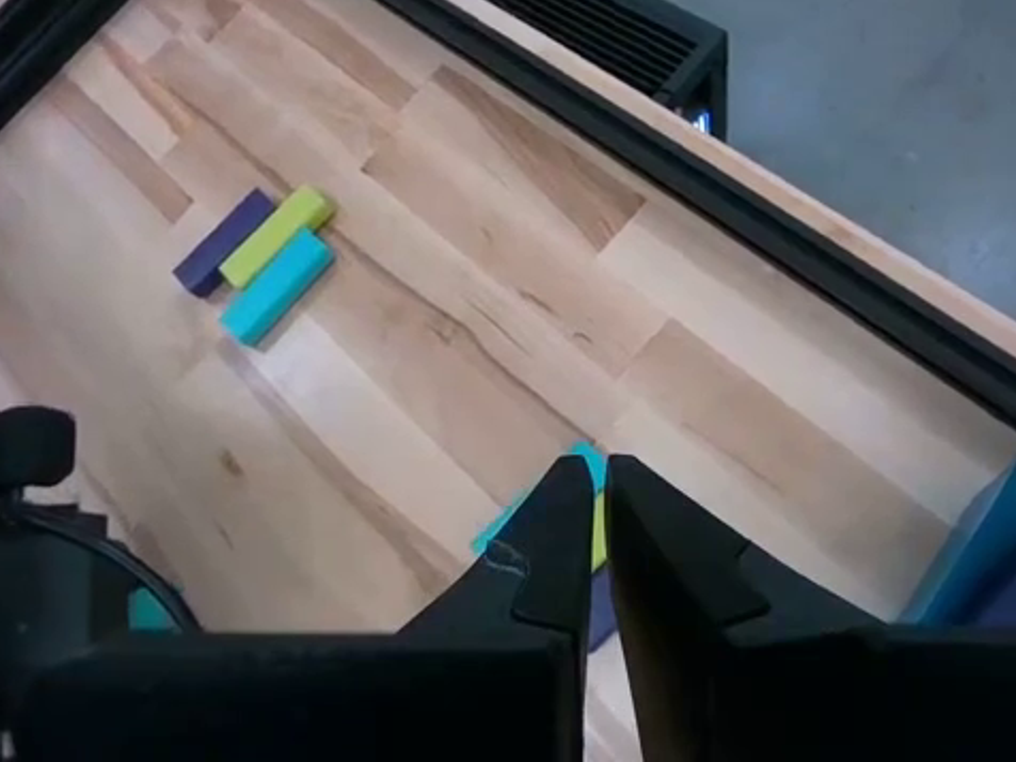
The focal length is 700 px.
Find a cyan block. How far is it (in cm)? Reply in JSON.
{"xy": [263, 302], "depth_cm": 41.0}
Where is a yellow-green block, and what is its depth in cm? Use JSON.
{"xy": [302, 214], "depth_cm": 42.1}
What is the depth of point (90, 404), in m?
0.438
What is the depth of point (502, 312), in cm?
38.5
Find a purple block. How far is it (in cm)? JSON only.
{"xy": [197, 272], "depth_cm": 42.9}
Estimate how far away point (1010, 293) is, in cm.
111.6
